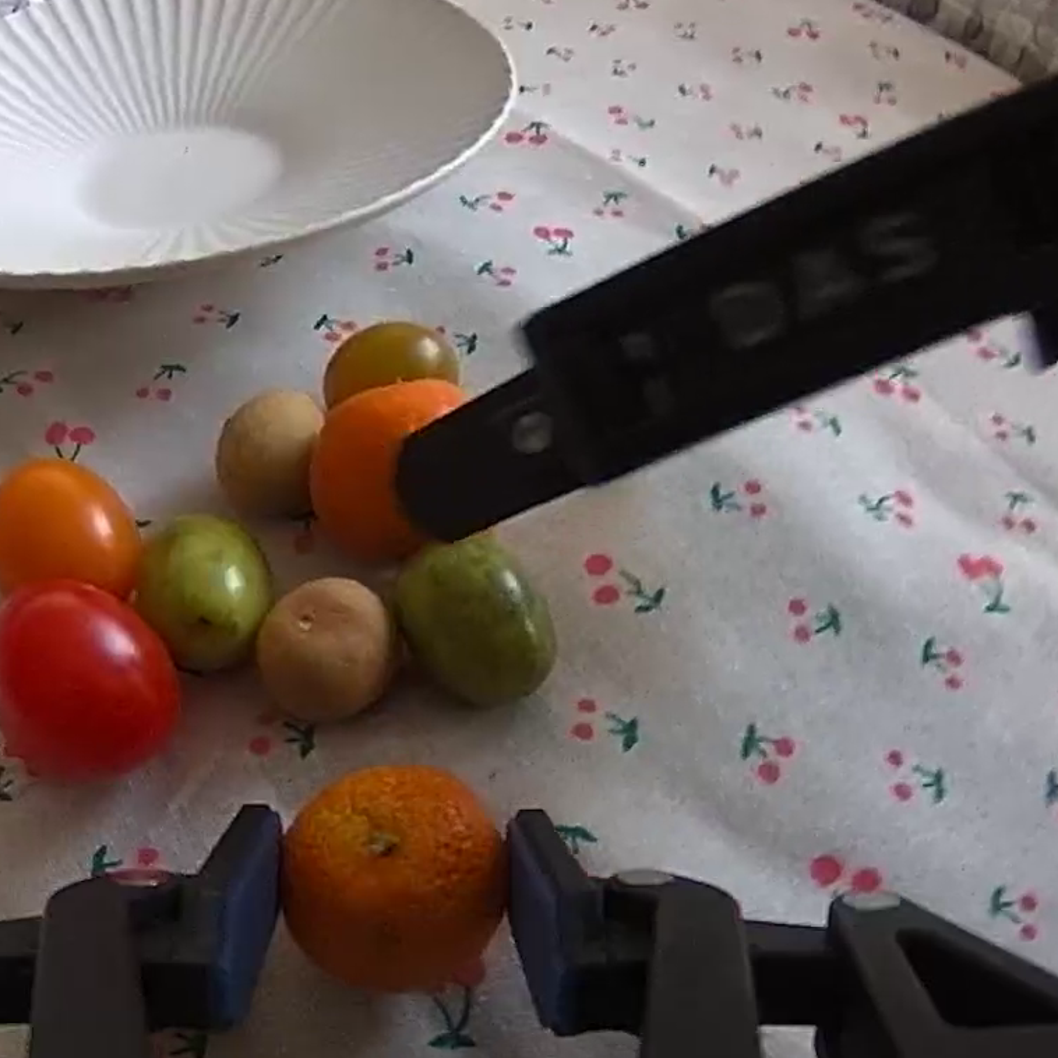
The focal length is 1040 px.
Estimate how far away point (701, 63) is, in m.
0.370
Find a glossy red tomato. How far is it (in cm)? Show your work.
Pixel: (78, 679)
Opposite edges: (65, 580), (97, 777)
Apparent span = sqrt((97 - 65)^2 + (777 - 580)^2) = 200 px
Physical span: about 3.6 cm
Distance = focal length * physical span / apparent span = 1040 * 3.6 / 200 = 18.7 cm
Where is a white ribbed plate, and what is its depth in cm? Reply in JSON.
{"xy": [180, 117], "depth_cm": 33.7}
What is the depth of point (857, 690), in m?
0.200
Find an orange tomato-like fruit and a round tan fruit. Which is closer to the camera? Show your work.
Orange tomato-like fruit: at (397, 873), depth: about 13.5 cm
Round tan fruit: at (327, 639), depth: about 18.8 cm
Compare the depths: 13.5 < 18.8
Answer: orange tomato-like fruit
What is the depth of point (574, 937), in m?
0.102
